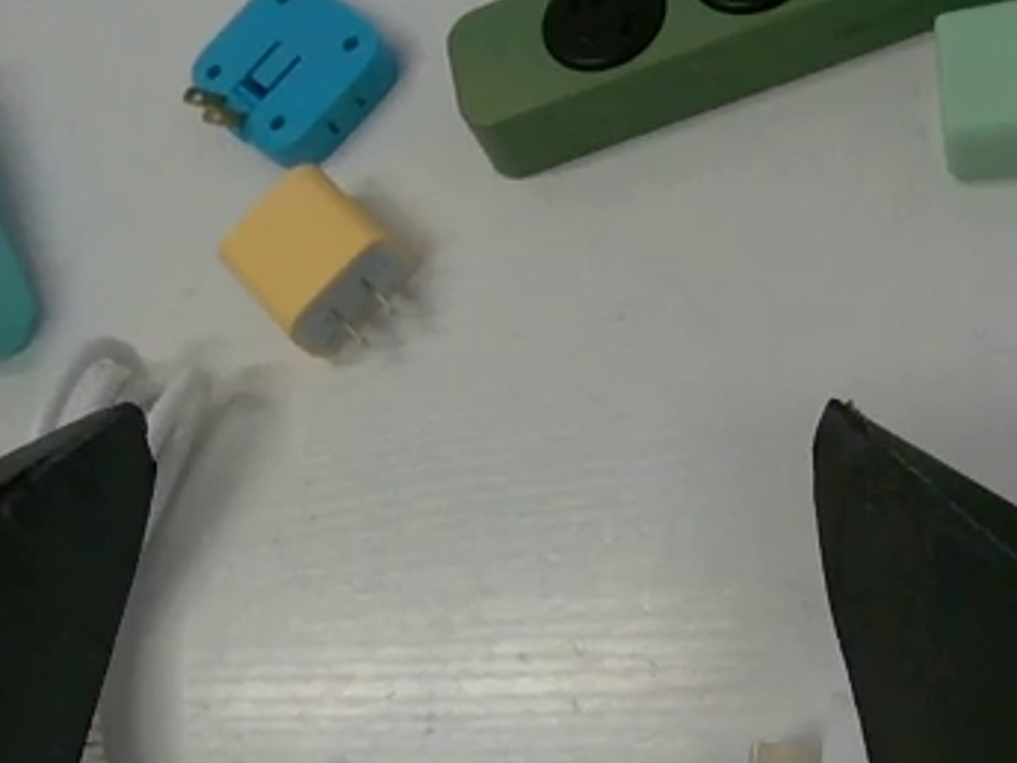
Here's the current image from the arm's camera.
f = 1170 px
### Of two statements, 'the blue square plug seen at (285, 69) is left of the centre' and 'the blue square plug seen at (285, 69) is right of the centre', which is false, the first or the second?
the second

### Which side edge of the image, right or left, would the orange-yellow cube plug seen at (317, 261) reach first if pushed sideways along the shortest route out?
left

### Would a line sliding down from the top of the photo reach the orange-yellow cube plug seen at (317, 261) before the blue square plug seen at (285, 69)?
no

